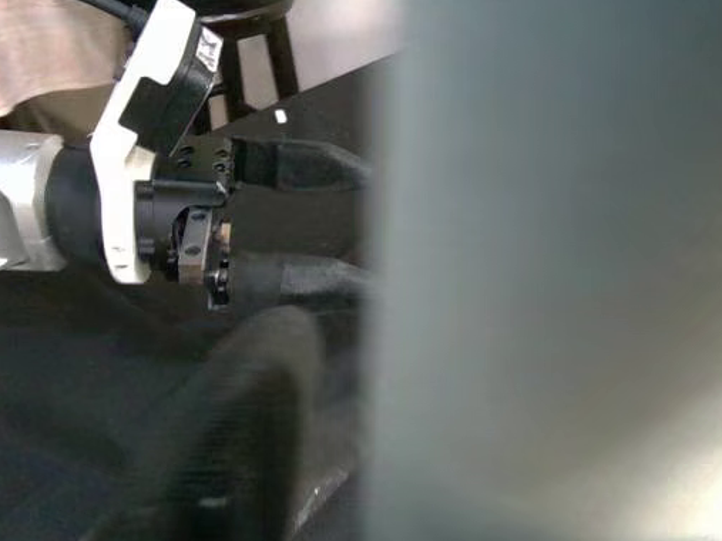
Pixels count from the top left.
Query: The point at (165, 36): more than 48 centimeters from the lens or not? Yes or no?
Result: no
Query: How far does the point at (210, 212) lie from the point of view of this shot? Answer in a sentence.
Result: I'd estimate 24.8 centimeters.
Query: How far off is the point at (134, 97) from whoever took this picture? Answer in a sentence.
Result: That's 21.7 centimeters.
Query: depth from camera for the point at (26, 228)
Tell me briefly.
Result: About 24.8 centimeters.
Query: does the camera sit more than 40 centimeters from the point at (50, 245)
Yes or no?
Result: no
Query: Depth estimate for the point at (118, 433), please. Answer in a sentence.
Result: It's roughly 28.8 centimeters from the lens.
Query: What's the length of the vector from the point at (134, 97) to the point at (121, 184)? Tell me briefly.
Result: Estimated: 3.8 centimeters.
